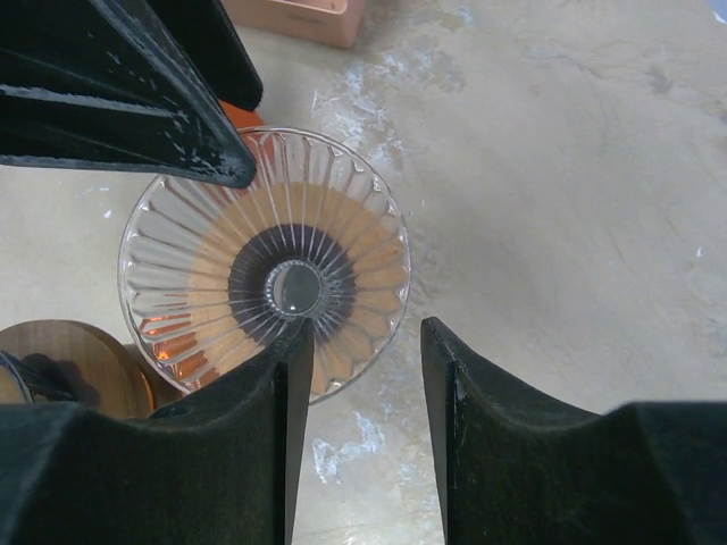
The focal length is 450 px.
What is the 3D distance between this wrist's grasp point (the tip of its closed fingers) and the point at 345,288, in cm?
5.6

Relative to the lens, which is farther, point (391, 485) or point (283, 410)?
point (391, 485)

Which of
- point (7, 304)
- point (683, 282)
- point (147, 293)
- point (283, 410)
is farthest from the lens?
point (7, 304)

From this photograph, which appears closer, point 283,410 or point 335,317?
point 283,410

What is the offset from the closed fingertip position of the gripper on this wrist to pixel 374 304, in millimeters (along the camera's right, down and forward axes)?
(3, -4, 52)

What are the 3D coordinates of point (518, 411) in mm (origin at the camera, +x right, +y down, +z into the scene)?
(24, 22, 72)

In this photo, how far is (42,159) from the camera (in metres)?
0.12

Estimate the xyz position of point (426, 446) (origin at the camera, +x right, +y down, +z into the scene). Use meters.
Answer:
(0.041, 0.126, 0.333)

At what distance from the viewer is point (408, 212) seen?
35.0cm

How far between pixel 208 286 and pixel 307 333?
3.59 inches

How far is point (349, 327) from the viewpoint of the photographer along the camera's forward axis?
201mm

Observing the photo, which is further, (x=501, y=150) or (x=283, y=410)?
(x=501, y=150)

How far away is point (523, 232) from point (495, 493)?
0.990ft

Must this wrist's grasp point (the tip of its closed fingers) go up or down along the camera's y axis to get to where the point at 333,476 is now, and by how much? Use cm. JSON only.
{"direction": "down", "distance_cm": 13.4}

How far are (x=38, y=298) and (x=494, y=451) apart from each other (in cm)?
42.9

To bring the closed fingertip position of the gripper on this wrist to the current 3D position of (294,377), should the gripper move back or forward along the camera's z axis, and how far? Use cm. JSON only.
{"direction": "back", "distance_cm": 4.3}

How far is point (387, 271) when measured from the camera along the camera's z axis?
203mm

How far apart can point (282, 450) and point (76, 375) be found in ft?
0.56

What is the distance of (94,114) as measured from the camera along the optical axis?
125mm

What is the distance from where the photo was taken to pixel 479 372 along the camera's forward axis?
96 millimetres

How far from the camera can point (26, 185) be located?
381 millimetres

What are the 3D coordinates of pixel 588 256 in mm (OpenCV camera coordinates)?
(165, -17, 335)

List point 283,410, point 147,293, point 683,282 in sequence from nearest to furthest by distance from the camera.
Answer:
point 283,410, point 147,293, point 683,282

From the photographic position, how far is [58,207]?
0.38 meters

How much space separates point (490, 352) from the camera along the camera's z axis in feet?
1.10

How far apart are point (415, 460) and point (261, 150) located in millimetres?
248

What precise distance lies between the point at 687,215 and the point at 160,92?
0.36 m
